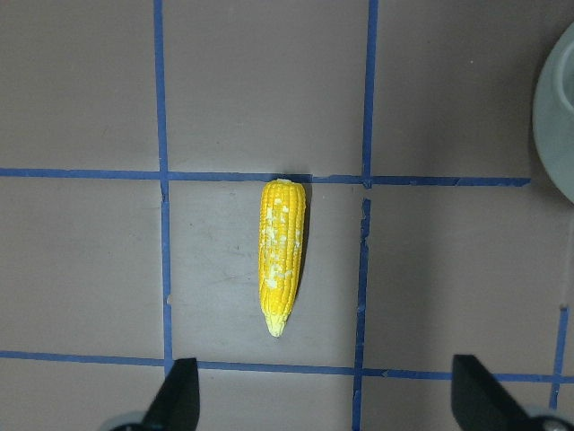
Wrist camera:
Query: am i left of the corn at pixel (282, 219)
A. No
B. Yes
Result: A
